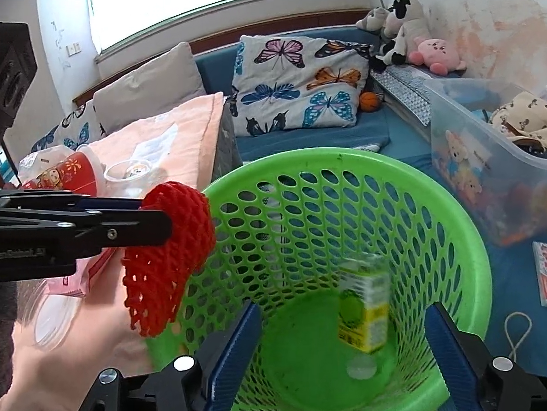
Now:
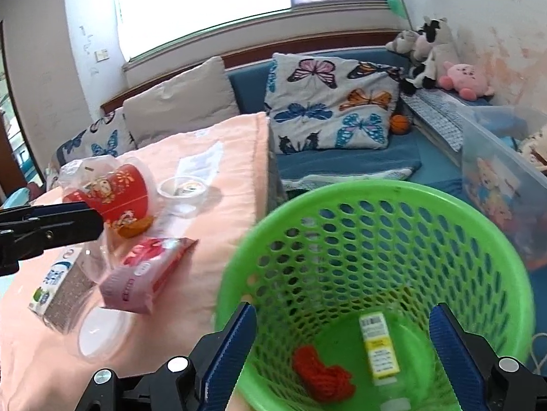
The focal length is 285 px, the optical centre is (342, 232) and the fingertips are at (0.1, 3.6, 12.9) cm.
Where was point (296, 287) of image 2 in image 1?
[241, 266]
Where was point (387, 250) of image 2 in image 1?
[336, 224]
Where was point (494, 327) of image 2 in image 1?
[449, 307]
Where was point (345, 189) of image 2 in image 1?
[283, 160]
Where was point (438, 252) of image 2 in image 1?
[389, 224]
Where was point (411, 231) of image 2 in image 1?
[358, 202]
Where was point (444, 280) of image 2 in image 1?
[398, 255]
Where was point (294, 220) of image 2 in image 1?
[230, 194]
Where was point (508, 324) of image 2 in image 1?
[462, 303]
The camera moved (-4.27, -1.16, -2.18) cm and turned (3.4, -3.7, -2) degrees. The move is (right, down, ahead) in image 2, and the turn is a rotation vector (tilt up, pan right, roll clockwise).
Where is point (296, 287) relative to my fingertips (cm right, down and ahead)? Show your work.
Same point in image 1: (241, 266)
Lens distortion: too large to triangulate
Depth by eye: about 34.3 cm
Right of the camera: about -5.7 cm
Down from the camera: about 6.7 cm
From the fingertips = (right, down, depth) - fingertips = (-5.7, 6.7, 34.3) - (0.1, 3.6, 12.9) = (-5.8, 3.1, 21.4) cm
Is that point where the fingertips would close? no
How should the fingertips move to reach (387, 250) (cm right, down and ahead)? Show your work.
Same point in image 1: (336, 224)
Lens distortion: small
Corrected for the turn = (336, 224) rotated by (-3.4, 3.7, 2) degrees = (354, 241)
Disparity in x = 354 - 387 = -33 px
Pixels from centre = 354 - 342 = 12 px
Depth = (focal length * move right - pixels from centre * move ahead) / disparity = (285 * (-4.27) - 12 * (-2.18)) / (-33) = (-1216.95 - (-26.16)) / (-33) = -1190.79 / (-33) = 36.1 cm
Right of the camera = (x - centre x) * depth / focal length = (387 - 342) * 36.1 / 285 = 5.7 cm
Down from the camera = (y - centre y) * depth / focal length = (250 - 232) * 36.1 / 285 = 2.3 cm
From the fingertips = (right, down, depth) - fingertips = (5.7, 2.3, 36.1) - (0.1, 3.6, 12.9) = (5.6, -1.3, 23.2) cm
Is that point where the fingertips would close? no
